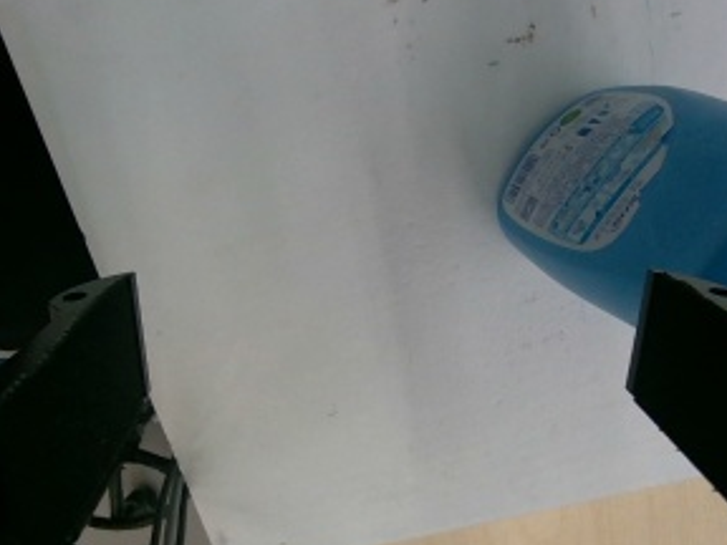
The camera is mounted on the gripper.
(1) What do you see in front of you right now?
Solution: I see a blue plastic bottle with a printed label lying on a white surface, with black gripper jaws at the left and right edges and a strip of light wood at the bottom.
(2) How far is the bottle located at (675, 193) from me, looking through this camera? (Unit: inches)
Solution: 6.4 inches.
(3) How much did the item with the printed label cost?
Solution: I can't tell its price from the photo.
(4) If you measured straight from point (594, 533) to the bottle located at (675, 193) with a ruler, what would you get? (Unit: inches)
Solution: 10.9 inches.
